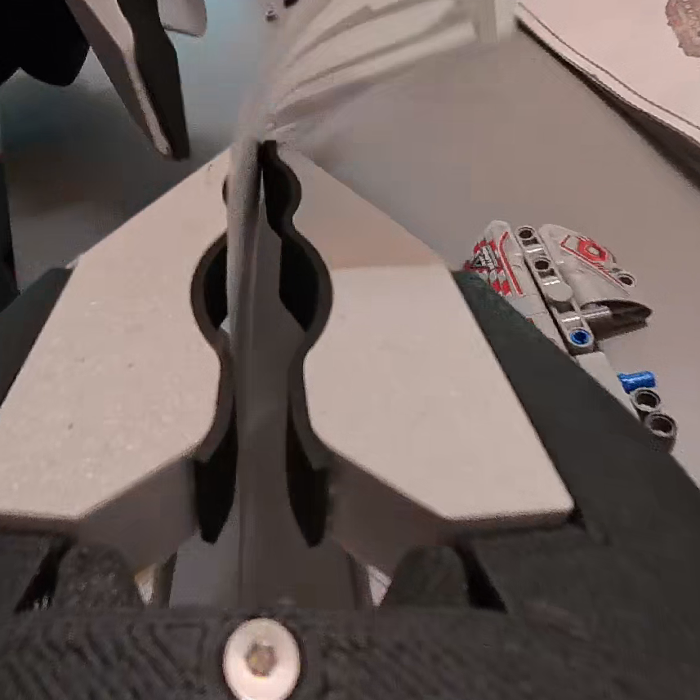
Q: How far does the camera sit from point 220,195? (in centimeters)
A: It's 10.8 centimeters away.
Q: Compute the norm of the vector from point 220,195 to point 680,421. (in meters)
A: The distance is about 0.168 meters.
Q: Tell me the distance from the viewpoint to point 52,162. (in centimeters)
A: I'd say 34.9 centimeters.
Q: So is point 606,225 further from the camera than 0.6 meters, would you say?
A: nope
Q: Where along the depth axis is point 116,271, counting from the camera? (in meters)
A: Close to 0.090 meters.
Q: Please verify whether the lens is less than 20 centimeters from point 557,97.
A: nope
